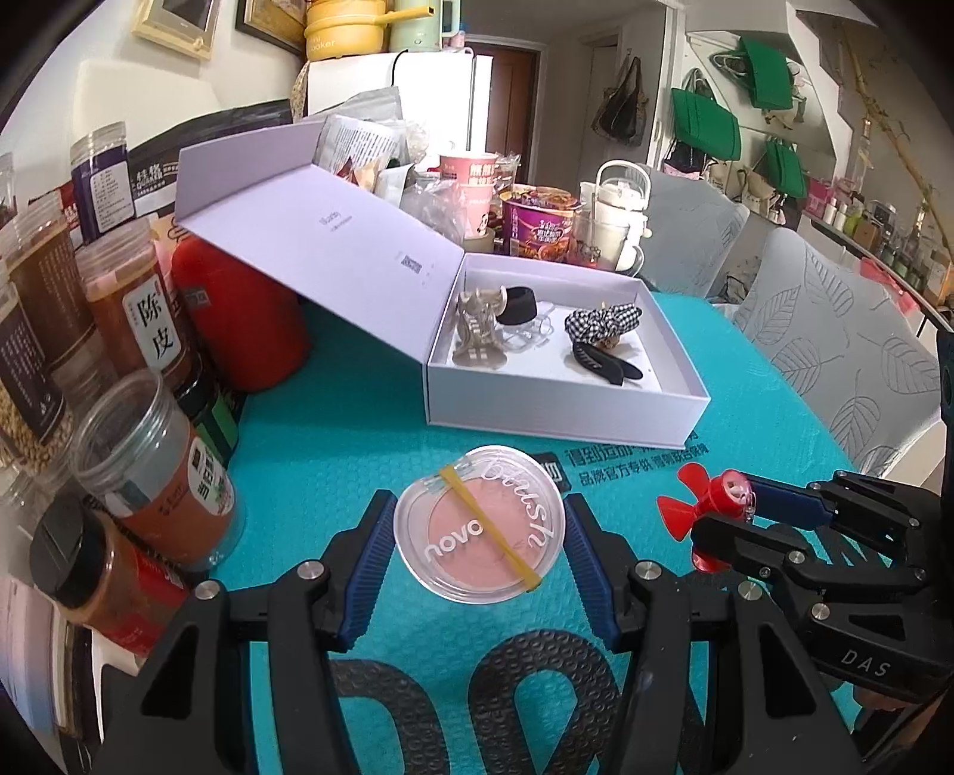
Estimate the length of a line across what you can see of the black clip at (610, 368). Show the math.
Actual size ≈ 6.8 cm
Endpoints: (572, 349), (634, 380)
Apparent size = √((634 - 572)² + (380 - 349)²) = 69 px
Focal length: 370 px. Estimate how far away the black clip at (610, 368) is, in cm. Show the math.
Distance = focal length · actual size / apparent size = 370 · 6.8 / 69 = 36.5 cm
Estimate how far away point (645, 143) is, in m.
1.49
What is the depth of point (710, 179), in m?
1.46
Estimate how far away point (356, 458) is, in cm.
25.7
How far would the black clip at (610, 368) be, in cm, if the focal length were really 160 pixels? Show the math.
Distance = focal length · actual size / apparent size = 160 · 6.8 / 69 = 15.8 cm
